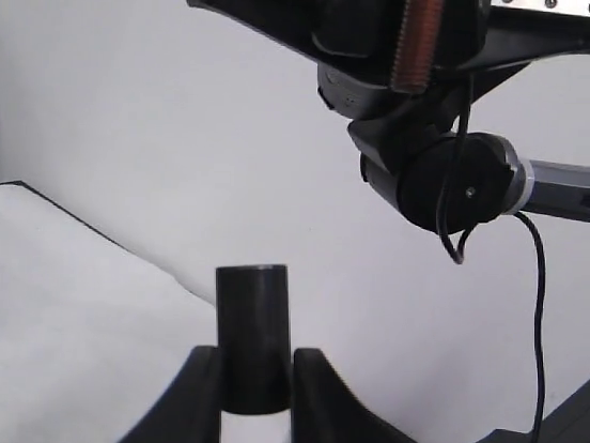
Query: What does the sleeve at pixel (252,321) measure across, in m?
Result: 0.015 meters
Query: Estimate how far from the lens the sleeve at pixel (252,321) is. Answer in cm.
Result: 11.3 centimeters
